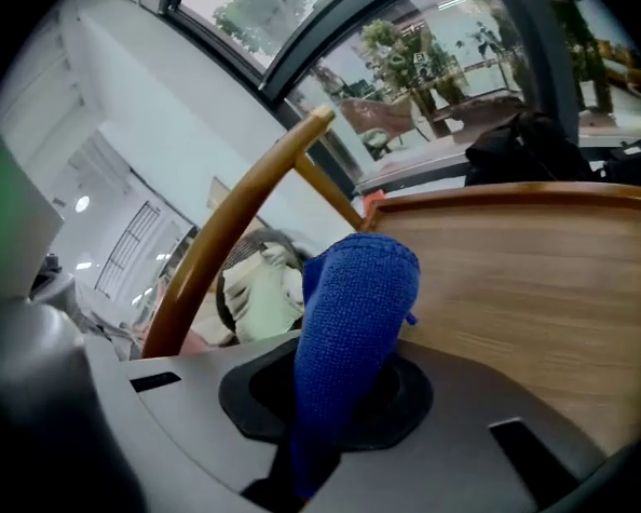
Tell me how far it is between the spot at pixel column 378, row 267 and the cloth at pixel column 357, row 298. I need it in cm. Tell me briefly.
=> About 1.3 cm.
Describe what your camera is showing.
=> A bunched blue cloth stands upright in front of the gripper, beside a wooden surface with a raised rim, with a curved wooden piece, a bright room and large windows with plants outside behind it.
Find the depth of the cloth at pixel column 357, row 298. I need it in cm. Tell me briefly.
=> About 5.4 cm.
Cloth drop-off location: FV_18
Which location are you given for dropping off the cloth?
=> The cloth should be dropped off at location FV_18.
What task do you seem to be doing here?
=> I seem to be handling a blue cloth next to a wooden tray or table.
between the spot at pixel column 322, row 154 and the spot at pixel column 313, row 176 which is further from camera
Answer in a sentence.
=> I'd go with the spot at pixel column 322, row 154.
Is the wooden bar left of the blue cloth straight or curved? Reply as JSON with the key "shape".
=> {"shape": "curved"}
